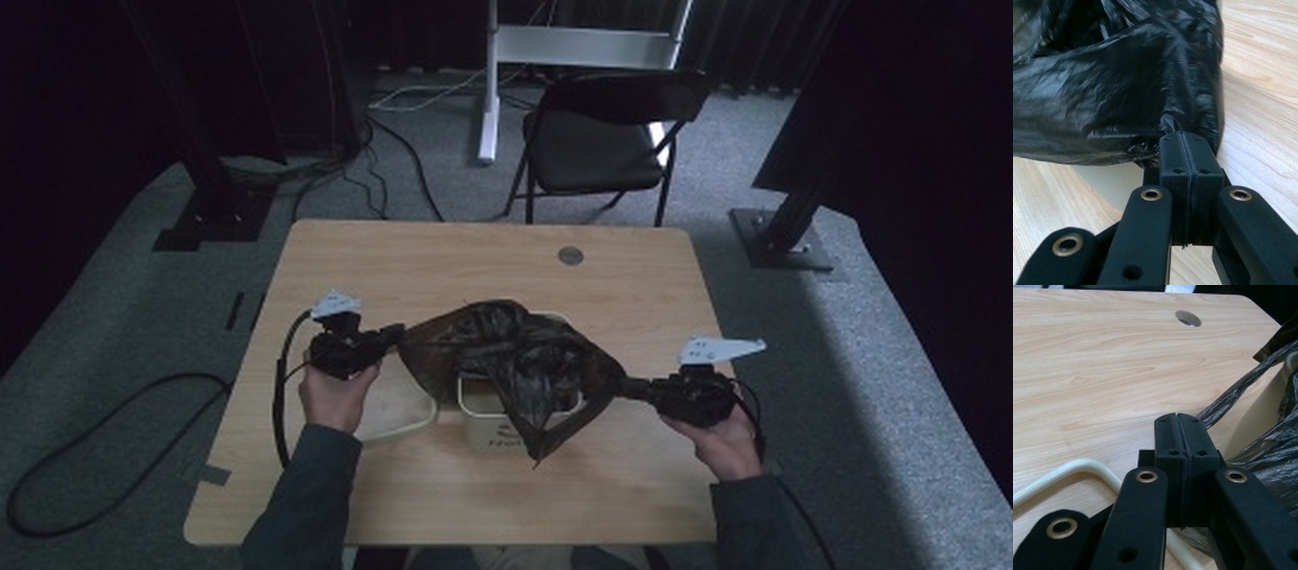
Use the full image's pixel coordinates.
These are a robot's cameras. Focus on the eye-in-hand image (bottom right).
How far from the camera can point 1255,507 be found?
0.062 m

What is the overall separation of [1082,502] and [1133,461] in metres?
0.062

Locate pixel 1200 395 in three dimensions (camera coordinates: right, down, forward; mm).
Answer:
(58, -41, 337)

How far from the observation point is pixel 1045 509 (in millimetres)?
197

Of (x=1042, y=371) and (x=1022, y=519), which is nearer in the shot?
(x=1022, y=519)

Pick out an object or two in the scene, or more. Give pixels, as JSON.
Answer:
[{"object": "bag", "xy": [1239, 388]}]

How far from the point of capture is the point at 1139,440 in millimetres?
264

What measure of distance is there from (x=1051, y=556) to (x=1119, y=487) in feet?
0.541

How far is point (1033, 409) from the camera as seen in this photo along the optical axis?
9.68 inches

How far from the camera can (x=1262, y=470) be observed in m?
0.138

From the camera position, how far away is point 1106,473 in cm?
21.5

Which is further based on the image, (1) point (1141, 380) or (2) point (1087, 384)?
(1) point (1141, 380)

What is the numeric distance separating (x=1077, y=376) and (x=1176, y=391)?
0.396ft

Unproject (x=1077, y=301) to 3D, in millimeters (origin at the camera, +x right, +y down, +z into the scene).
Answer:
(-117, -190, 383)

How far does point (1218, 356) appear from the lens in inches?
16.10

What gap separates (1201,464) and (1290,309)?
1409 millimetres

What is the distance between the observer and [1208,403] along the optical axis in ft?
1.093

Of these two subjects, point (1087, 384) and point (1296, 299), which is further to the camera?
point (1296, 299)
